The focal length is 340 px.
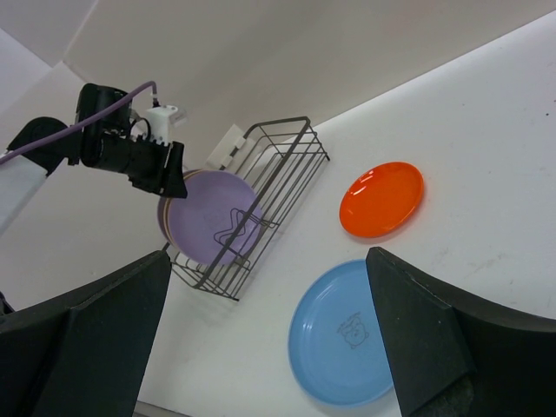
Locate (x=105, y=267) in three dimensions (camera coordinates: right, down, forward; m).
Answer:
(-0.470, 0.151, 0.920)

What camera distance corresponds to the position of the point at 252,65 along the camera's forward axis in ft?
2.625

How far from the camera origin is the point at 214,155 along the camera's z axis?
0.852 meters

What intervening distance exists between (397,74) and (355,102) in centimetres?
11.3

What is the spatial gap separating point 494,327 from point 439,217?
1.499 ft

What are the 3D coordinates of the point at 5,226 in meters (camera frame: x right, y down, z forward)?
(-0.349, 0.019, 0.432)

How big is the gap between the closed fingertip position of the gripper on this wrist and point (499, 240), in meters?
0.371

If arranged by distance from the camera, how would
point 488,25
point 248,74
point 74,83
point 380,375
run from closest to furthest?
point 380,375 < point 488,25 < point 248,74 < point 74,83

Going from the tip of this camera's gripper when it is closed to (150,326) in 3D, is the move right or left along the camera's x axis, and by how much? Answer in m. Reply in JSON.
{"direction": "left", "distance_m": 0.043}

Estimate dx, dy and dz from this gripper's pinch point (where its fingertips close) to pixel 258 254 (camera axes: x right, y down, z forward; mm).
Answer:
(-39, 71, 561)

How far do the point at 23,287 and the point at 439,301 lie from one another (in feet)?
3.082

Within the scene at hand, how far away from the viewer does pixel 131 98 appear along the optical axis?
50.2 cm

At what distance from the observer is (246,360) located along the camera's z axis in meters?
0.568

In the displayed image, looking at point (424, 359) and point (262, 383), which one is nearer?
point (424, 359)

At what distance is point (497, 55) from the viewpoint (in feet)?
1.933

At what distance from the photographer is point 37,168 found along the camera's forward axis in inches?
17.27

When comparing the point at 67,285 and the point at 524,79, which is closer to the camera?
the point at 524,79

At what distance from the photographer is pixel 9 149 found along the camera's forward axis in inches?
16.71

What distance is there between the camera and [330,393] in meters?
0.422

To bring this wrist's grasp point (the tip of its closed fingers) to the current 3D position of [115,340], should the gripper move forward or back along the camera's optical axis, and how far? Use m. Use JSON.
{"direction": "back", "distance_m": 0.048}

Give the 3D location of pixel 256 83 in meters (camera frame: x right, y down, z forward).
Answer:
(-0.056, -0.311, 0.837)

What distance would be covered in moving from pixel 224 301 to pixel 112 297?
629mm

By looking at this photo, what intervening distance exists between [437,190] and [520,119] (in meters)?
0.150

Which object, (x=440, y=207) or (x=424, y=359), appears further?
(x=440, y=207)

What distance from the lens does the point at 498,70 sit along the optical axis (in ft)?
1.856

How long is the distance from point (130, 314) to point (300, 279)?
0.498 meters

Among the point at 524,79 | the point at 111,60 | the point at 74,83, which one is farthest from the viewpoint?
the point at 74,83
